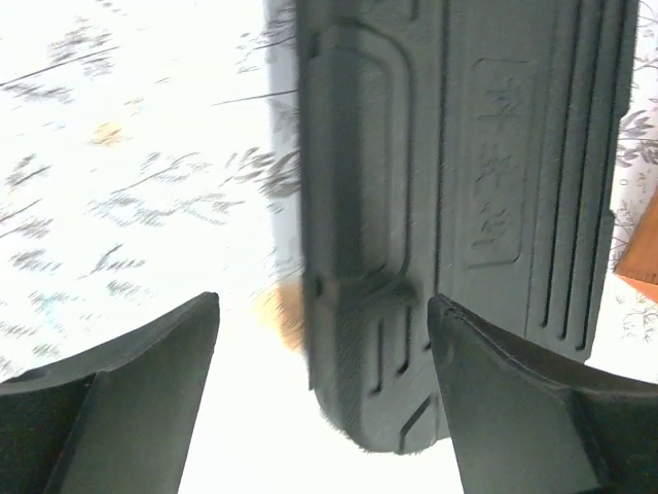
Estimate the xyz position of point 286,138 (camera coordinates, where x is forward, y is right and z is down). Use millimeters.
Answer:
(197, -22, -56)

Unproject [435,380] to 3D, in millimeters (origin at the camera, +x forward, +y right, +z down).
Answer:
(171, 44, 55)

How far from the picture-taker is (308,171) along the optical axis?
0.543 ft

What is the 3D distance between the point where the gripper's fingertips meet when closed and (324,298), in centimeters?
2.1

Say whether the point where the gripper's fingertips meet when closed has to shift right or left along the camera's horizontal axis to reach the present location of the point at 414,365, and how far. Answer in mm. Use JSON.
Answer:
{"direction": "right", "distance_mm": 38}

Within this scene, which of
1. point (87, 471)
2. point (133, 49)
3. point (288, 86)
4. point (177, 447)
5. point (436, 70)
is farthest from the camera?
point (288, 86)

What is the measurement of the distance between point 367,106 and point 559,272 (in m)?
0.12

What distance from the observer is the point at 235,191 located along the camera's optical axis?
0.636ft

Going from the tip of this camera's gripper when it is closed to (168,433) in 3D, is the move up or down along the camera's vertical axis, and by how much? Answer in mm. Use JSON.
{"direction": "down", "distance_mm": 29}

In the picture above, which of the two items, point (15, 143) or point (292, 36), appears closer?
point (15, 143)

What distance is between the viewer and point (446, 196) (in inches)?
6.15

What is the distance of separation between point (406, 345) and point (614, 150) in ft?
0.43

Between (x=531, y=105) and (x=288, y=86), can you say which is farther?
(x=288, y=86)

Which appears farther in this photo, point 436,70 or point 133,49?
point 133,49

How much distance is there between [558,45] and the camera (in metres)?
0.16

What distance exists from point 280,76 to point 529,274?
14.8 centimetres

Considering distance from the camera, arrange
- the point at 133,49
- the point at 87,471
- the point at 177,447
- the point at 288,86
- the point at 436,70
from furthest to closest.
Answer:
the point at 288,86 > the point at 133,49 > the point at 436,70 > the point at 177,447 > the point at 87,471

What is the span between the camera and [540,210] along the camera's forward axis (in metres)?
0.17

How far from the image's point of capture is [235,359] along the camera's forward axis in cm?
20.9

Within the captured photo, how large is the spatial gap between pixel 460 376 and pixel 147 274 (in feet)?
0.48

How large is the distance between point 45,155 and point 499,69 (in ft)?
0.62

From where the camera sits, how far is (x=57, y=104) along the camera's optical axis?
164mm

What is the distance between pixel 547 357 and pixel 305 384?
0.16 meters

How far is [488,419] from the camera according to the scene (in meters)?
0.10

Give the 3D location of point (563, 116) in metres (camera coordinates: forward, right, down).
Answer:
(0.167, 0.098, -0.057)

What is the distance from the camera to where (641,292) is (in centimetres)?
29.4

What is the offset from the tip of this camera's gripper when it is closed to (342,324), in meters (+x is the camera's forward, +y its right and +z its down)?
(0.010, 0.008, 0.010)
